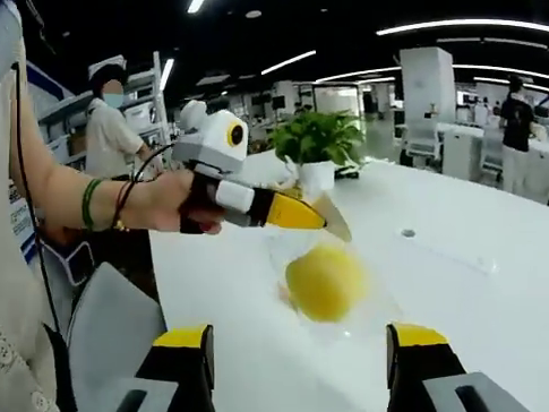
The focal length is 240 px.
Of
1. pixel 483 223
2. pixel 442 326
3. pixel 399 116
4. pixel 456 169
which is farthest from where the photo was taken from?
pixel 399 116

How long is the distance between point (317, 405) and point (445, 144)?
3.288 m

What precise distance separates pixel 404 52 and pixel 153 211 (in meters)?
6.229

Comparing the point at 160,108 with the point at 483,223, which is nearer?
the point at 483,223

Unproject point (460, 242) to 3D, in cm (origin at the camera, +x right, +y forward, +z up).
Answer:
(46.6, 46.5, -8.6)

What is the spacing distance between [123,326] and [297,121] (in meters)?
0.833

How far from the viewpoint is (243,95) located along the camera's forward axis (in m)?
5.961

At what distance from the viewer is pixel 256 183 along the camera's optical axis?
48.06 inches

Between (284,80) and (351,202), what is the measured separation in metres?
6.049

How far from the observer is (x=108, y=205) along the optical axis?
0.826 ft

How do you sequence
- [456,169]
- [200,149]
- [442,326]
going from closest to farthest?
1. [200,149]
2. [442,326]
3. [456,169]

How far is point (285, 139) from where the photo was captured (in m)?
0.867

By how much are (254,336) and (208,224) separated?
9.01 inches

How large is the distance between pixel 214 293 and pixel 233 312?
85mm

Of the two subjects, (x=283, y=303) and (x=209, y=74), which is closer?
(x=283, y=303)

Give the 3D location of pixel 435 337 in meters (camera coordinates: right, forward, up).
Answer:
(0.061, 0.066, -0.051)

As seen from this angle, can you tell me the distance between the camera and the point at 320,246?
0.213m

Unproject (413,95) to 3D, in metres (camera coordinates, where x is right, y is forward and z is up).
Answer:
(3.137, 4.445, 2.655)

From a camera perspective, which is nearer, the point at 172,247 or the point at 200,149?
the point at 200,149

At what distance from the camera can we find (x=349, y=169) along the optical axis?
112.1 cm

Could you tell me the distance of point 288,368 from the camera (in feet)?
0.977

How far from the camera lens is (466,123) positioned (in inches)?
151.91

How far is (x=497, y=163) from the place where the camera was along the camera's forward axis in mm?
1940
